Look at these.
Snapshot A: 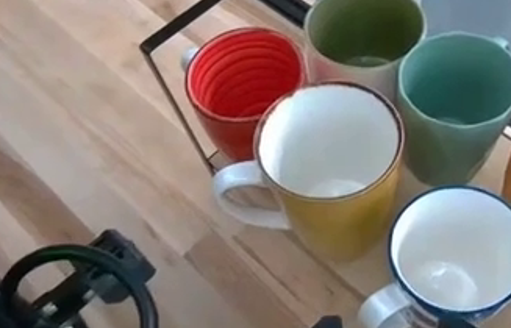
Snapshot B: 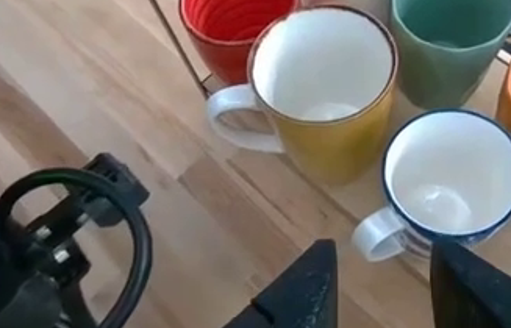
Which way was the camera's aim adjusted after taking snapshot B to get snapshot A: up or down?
up
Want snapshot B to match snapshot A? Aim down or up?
up
